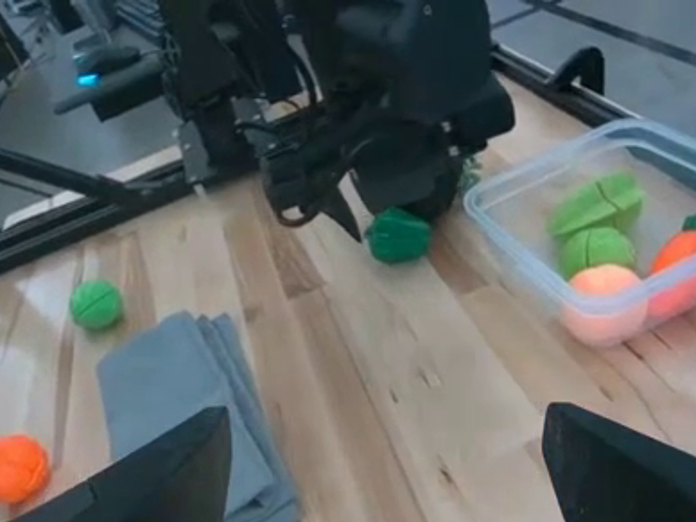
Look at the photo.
Would the horizontal pixel coordinate of the centre be smaller than that of the green ball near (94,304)?
no
When the green ball is dragged toward the photo's centre, which side of it leads, right or left?
right
